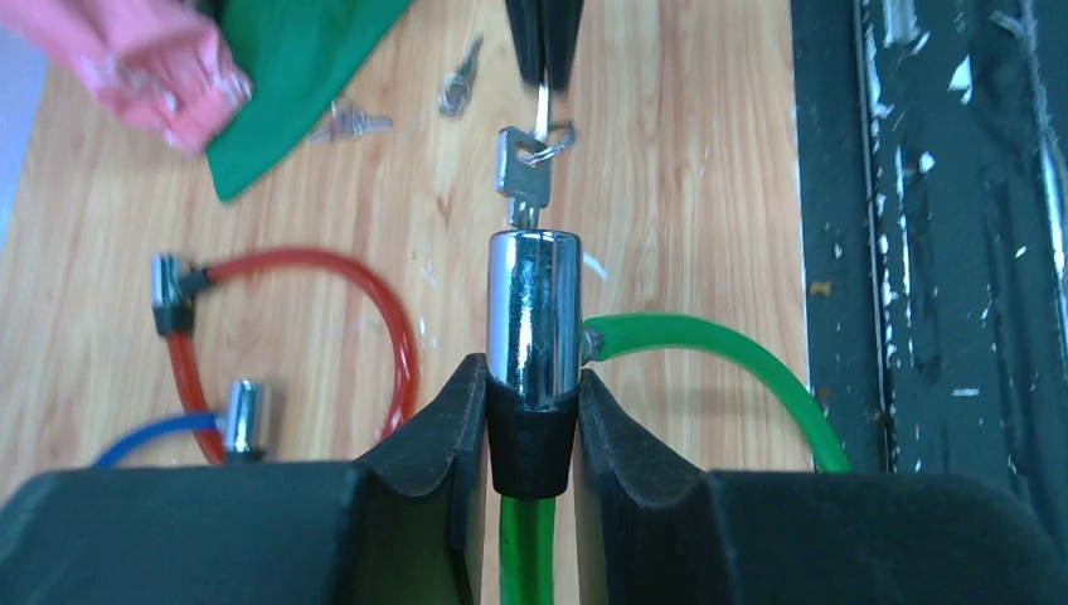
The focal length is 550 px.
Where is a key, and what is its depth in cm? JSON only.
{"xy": [524, 179], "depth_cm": 12.5}
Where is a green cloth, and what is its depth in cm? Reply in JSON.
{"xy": [301, 43], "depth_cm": 40.5}
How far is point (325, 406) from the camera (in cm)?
34.4
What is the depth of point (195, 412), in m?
0.37
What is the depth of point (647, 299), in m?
0.28
